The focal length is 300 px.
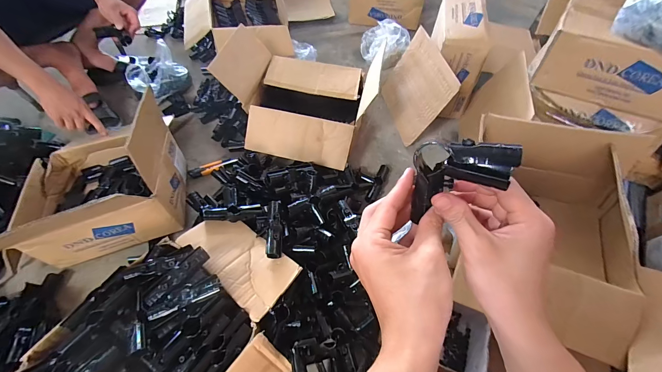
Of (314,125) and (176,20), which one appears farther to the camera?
(176,20)

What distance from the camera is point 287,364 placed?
23.91 inches

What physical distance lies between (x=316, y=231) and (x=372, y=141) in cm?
44.5

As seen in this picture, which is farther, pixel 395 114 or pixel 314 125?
pixel 395 114

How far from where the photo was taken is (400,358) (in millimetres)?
209

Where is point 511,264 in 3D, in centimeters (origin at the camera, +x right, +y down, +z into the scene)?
(14.3, 6.2, 23.3)

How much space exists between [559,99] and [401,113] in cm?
44.0

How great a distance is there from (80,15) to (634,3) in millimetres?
1622

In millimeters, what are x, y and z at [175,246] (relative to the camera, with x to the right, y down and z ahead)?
(-340, 134, 649)

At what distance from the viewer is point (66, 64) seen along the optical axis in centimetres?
101.8

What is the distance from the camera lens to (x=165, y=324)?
53.5 centimetres

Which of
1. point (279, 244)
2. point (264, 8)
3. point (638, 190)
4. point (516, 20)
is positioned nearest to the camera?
point (279, 244)

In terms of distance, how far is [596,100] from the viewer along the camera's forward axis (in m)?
0.71

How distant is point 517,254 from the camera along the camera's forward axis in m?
0.23

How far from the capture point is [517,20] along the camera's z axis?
1642 millimetres

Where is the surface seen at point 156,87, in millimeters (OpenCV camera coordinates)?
(-609, -343, 1032)

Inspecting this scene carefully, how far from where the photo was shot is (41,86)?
77.4 cm

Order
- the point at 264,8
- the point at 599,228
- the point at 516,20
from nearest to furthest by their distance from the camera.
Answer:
the point at 599,228, the point at 264,8, the point at 516,20

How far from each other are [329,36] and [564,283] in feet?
4.17

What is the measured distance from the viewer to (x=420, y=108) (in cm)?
95.0

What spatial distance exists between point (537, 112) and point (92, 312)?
3.676 ft

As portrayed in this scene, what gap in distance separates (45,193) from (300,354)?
2.413ft

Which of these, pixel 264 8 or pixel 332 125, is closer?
pixel 332 125
